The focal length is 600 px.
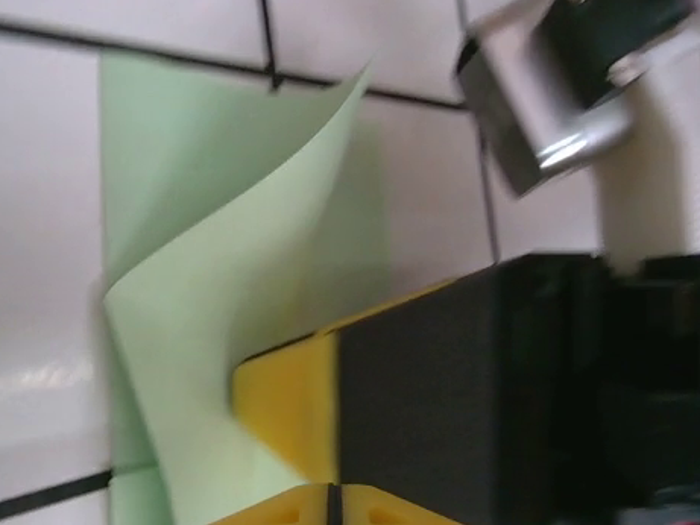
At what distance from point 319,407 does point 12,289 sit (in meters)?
0.069

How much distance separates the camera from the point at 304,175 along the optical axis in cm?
18.0

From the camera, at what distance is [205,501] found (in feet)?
0.472

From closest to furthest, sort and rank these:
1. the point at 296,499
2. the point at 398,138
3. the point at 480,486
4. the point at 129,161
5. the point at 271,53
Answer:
the point at 296,499 → the point at 480,486 → the point at 129,161 → the point at 271,53 → the point at 398,138

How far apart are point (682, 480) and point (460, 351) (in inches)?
1.71

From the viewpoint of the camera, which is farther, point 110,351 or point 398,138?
point 398,138

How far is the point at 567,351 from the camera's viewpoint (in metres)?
0.125

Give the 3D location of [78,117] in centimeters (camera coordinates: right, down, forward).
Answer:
(-6.2, -3.3, 13.6)

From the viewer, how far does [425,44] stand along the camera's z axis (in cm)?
22.9

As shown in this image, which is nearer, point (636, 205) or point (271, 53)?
point (636, 205)

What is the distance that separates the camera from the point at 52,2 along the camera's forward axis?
0.136 meters

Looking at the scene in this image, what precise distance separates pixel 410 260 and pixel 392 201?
2.1 centimetres

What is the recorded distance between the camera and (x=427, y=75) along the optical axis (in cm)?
22.7

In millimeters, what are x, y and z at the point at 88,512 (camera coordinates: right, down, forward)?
(-57, 54, 125)

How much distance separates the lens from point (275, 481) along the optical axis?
0.518 feet

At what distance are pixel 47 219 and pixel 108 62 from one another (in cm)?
4.2

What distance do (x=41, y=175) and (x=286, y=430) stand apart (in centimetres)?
7.8

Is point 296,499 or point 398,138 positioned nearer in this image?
point 296,499

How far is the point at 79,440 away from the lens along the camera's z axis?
126 mm

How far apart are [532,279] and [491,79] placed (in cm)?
4.9

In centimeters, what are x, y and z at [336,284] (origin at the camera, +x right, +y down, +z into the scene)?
(-0.4, 0.7, 18.3)

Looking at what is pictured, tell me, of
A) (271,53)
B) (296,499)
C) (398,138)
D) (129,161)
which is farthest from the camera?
(398,138)

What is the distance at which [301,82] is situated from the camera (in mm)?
184
